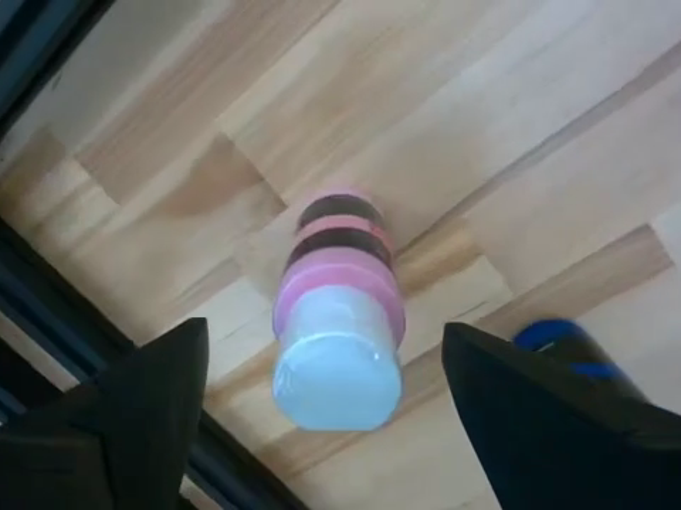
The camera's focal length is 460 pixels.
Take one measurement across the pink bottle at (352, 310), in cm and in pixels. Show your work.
Actual size ~ 3.1 cm
Opposite edges: (274, 310), (403, 310)
Apparent size = 403 - 274 = 129 px
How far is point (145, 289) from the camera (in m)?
0.21
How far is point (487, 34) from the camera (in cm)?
15.1
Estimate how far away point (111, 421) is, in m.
0.06
